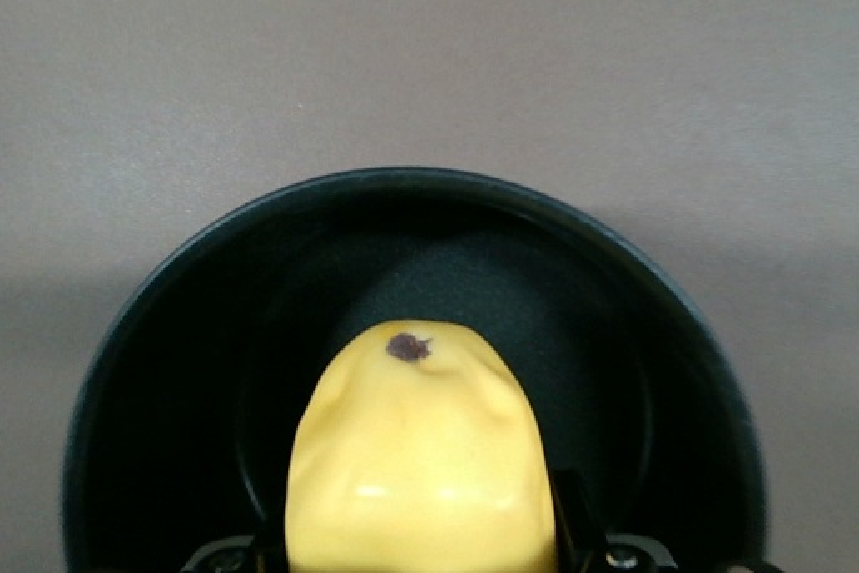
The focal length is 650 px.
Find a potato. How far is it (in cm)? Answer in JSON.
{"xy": [422, 503], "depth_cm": 10.2}
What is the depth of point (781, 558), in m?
0.237
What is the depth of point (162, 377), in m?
0.185
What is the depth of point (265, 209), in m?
0.150
